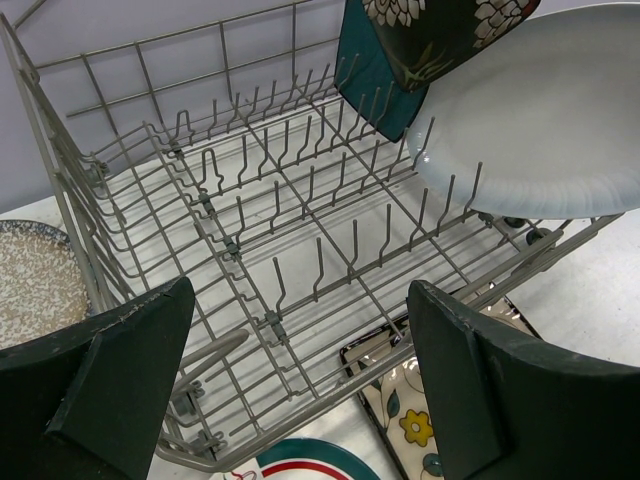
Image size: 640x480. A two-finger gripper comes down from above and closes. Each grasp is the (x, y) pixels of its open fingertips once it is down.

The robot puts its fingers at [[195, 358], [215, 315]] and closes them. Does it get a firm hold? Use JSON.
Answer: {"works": false, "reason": "finger_hits_object"}

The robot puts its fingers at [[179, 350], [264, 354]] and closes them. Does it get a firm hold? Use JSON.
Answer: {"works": true}

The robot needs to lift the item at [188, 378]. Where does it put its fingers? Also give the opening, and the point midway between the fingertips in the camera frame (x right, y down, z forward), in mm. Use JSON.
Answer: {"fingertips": [[172, 382], [251, 328]], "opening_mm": 86, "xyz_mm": [-94, 105, 372]}

